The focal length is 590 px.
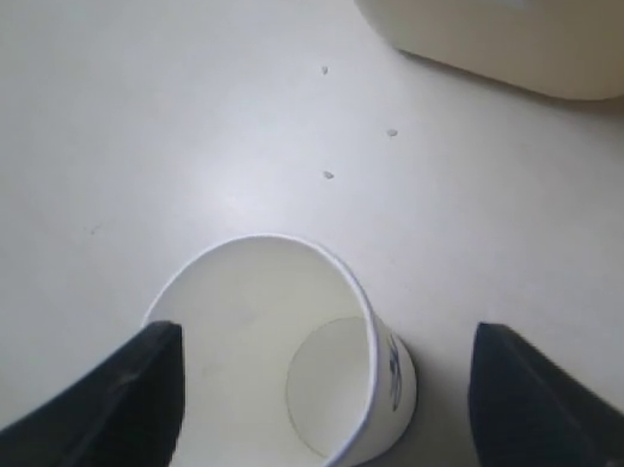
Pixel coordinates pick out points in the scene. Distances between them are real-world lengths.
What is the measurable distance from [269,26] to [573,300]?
0.218 metres

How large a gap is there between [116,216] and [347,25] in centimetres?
16.1

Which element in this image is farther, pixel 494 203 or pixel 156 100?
pixel 156 100

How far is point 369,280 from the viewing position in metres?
0.251

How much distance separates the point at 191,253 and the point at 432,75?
0.145 meters

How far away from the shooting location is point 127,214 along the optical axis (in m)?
0.322

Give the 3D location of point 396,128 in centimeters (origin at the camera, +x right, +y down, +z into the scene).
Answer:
(3.9, -4.9, 27.2)

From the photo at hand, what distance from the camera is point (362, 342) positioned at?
24.2cm

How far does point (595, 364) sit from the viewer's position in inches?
8.05

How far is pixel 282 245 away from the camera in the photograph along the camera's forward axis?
177mm

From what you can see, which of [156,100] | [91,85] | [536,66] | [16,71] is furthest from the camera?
[16,71]

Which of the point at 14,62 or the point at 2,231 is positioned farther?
the point at 14,62

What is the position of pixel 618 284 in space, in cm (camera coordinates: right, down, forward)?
(11.0, 1.8, 21.0)

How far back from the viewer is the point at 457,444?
21.4 centimetres

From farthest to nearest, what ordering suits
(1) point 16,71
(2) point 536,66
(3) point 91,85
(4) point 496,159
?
1. (1) point 16,71
2. (3) point 91,85
3. (4) point 496,159
4. (2) point 536,66

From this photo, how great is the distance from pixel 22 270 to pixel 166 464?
0.870ft

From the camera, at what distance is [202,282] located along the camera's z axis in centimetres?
19.1

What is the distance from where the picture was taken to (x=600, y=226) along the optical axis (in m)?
0.219

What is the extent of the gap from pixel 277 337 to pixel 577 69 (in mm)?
151

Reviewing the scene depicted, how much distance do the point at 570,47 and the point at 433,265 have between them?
3.81 inches

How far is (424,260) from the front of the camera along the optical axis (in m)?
0.243

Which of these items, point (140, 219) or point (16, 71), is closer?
point (140, 219)

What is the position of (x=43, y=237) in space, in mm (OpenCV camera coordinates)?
(-152, 2, 342)
